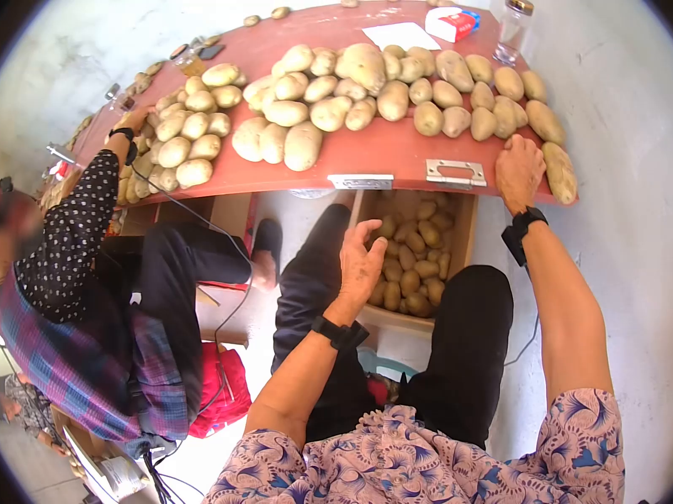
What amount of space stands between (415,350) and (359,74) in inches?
28.44

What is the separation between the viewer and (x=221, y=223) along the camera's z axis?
670 mm

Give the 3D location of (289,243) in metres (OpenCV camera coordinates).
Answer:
(-0.159, -0.031, 0.870)

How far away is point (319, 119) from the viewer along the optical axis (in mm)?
389

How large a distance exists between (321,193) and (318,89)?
0.456 metres

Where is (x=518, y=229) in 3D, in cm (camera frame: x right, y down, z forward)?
(26.0, -3.5, 30.5)

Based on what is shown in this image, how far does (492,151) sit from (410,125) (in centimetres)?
15.4

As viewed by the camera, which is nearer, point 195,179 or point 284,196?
point 195,179

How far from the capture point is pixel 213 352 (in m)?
0.519

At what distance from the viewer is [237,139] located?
0.419 meters

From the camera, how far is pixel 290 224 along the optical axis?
2.853ft

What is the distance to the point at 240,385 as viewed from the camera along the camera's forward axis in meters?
0.565

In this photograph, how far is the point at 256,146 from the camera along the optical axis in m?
0.416

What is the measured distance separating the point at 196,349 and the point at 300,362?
0.300m

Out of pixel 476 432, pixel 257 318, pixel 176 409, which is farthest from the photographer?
pixel 257 318

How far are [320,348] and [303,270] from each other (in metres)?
0.204

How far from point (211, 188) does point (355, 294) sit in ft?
1.170

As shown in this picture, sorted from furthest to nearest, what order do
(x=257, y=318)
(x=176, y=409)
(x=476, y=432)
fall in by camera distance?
(x=257, y=318) > (x=176, y=409) > (x=476, y=432)

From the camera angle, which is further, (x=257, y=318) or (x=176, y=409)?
(x=257, y=318)

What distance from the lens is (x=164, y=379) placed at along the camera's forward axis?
0.346 meters

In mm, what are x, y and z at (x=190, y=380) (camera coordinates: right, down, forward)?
(-288, 247, 400)

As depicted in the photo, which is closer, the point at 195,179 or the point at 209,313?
the point at 195,179

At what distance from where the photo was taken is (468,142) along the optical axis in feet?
1.248
